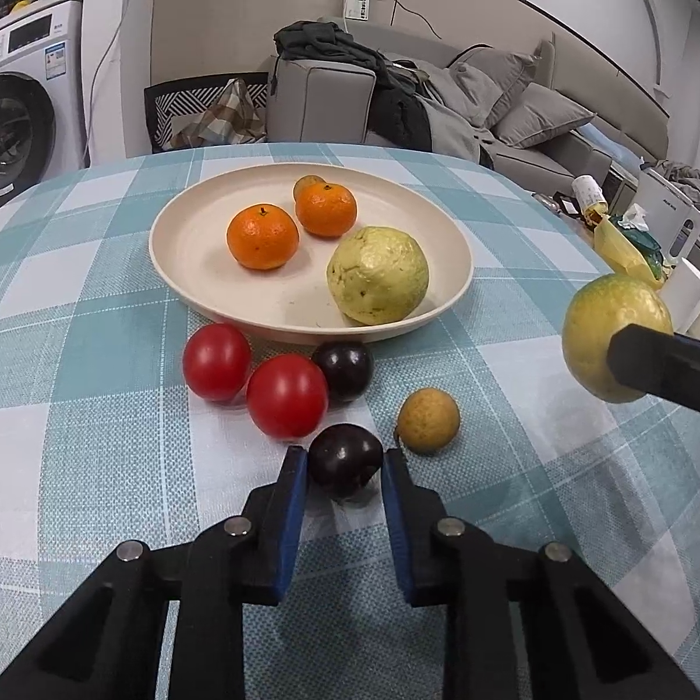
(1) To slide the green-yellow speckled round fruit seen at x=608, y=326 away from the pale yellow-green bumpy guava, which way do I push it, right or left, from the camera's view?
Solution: right
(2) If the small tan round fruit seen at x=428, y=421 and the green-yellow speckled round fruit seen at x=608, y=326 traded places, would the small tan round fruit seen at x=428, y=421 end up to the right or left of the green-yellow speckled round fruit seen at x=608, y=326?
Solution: right
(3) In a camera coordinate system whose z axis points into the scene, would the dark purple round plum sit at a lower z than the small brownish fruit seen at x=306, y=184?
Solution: yes
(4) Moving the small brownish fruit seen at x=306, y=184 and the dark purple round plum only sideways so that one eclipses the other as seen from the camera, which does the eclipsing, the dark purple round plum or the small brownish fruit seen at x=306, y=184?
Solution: the dark purple round plum
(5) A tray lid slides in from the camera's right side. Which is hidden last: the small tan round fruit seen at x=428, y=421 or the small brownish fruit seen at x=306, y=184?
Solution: the small brownish fruit
